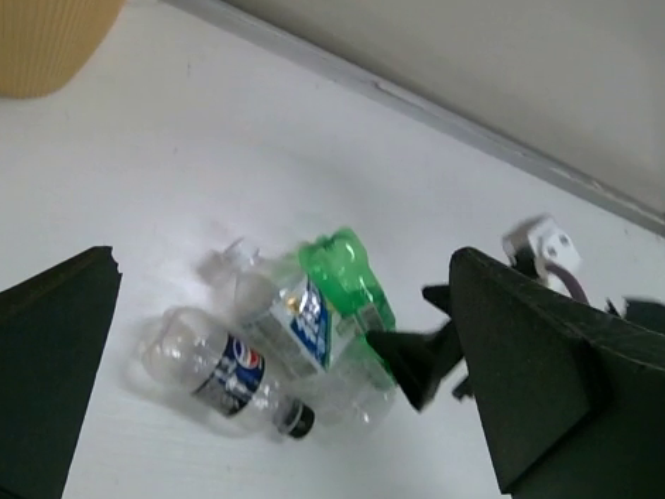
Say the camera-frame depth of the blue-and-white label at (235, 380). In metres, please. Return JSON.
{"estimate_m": 0.427}

